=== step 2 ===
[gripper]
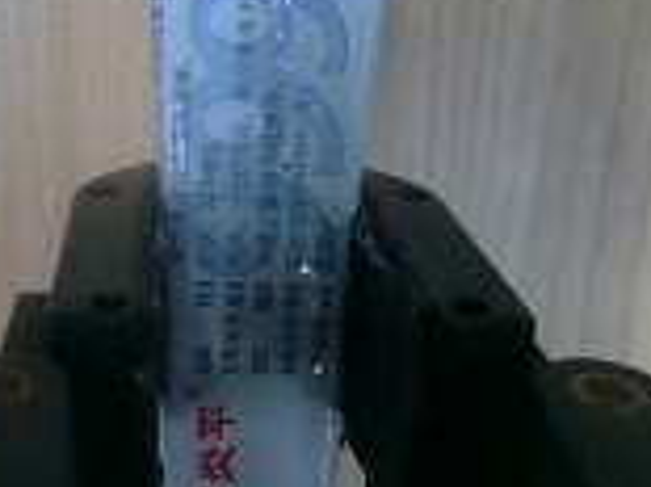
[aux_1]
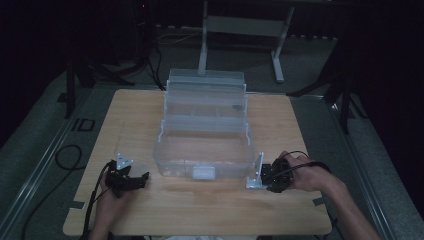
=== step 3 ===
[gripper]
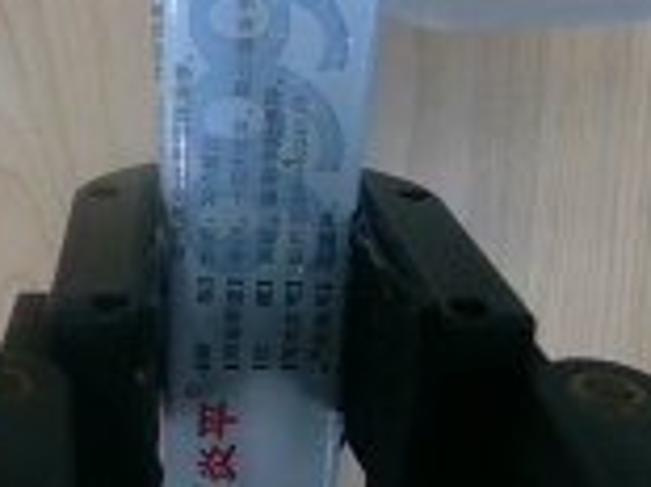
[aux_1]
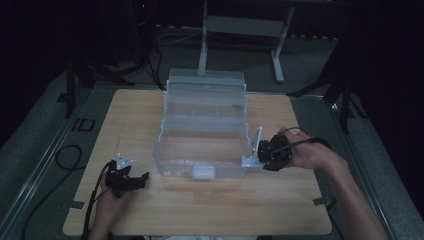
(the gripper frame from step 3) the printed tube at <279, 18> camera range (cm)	8.2
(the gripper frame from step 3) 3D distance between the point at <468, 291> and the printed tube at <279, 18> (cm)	2.9
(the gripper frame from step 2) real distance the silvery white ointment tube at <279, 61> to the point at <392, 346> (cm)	2.8
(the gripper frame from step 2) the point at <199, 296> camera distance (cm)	9.1
